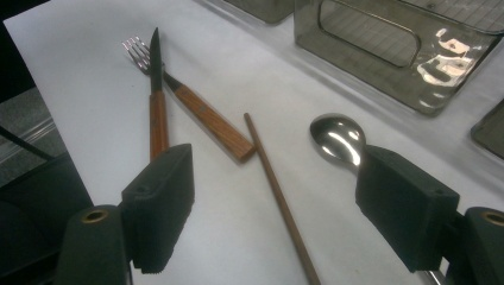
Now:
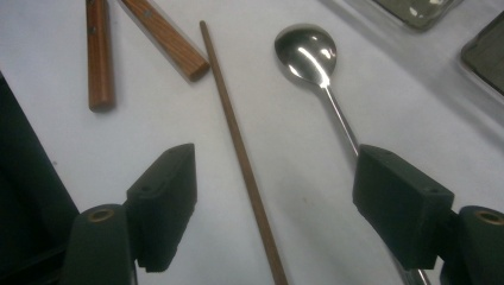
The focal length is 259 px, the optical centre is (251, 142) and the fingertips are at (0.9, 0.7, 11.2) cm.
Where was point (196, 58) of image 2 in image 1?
[245, 144]
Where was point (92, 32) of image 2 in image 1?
[154, 124]
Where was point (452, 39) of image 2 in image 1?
[459, 123]
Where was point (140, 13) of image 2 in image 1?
[196, 108]
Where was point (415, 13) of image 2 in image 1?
[425, 104]
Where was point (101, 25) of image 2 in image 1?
[162, 117]
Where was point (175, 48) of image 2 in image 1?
[226, 135]
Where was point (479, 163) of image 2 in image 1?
out of view
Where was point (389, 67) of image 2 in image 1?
[411, 146]
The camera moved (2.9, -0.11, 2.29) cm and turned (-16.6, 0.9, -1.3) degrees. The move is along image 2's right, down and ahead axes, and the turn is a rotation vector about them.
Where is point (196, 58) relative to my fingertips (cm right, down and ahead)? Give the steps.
Match in image 1: (245, 144)
Lens distortion: small
Corrected for the turn = (245, 144) rotated by (16.6, -0.9, 1.3) degrees = (241, 67)
Parallax in x = 241 - 196 = 45 px
Pixels from centre = 241 - 251 = -10 px
Depth = (focal length * move right - pixels from centre * move ahead) / parallax = (259 * 2.9 - (-10) * 2.29) / 45 = (751.1 - (-22.9)) / 45 = 774 / 45 = 17.2 cm
Right of the camera = (x - centre x) * depth / focal length = (196 - 251) * 17.2 / 259 = -3.7 cm
Down from the camera = (y - centre y) * depth / focal length = (58 - 142) * 17.2 / 259 = -5.6 cm
From the fingertips = (right, down, depth) - fingertips = (-3.7, -5.6, 17.2) - (0.9, 0.7, 11.2) = (-4.6, -6.3, 6.0) cm
Between the fingers? no
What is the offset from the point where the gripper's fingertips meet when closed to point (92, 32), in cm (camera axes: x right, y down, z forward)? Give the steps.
Match in image 1: (154, 124)
Lens distortion: small
Corrected for the turn = (154, 124) rotated by (16.6, -0.9, 1.3) degrees = (144, 42)
Parallax in x = 144 - 92 = 52 px
Pixels from centre = 144 - 251 = -107 px
Depth = (focal length * move right - pixels from centre * move ahead) / parallax = (259 * 2.9 - (-107) * 2.29) / 52 = (751.1 - (-245.03)) / 52 = 996.13 / 52 = 19.2 cm
Right of the camera = (x - centre x) * depth / focal length = (92 - 251) * 19.2 / 259 = -11.8 cm
Down from the camera = (y - centre y) * depth / focal length = (32 - 142) * 19.2 / 259 = -8.2 cm
From the fingertips = (right, down, depth) - fingertips = (-11.8, -8.2, 19.2) - (0.9, 0.7, 11.2) = (-12.7, -8.9, 8.0) cm
Between the fingers? no
